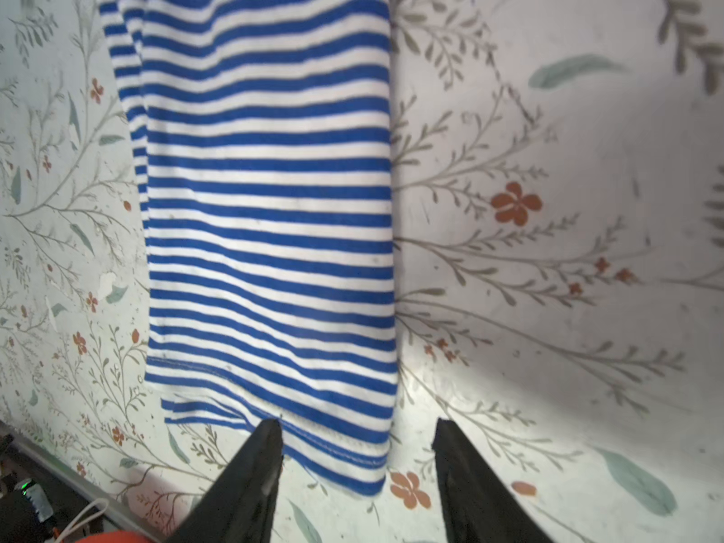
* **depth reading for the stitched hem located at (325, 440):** 0.144 m
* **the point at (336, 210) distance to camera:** 0.122 m
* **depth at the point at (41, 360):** 0.287 m
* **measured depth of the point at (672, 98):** 0.084 m
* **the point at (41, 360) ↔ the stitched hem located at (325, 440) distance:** 0.322 m
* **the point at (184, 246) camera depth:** 0.159 m
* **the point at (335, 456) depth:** 0.144 m
